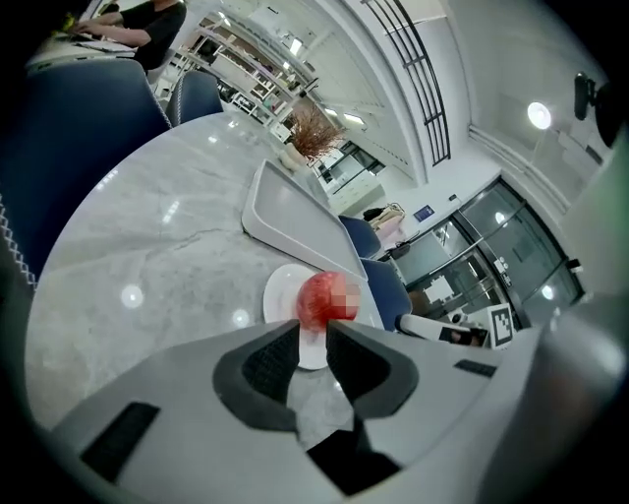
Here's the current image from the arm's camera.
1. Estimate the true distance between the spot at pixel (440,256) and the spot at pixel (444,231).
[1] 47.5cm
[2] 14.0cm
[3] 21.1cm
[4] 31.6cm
1
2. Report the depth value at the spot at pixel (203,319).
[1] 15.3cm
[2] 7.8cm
2
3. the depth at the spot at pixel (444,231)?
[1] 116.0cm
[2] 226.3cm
2
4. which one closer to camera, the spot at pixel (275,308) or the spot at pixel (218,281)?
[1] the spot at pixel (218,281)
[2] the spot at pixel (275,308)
1
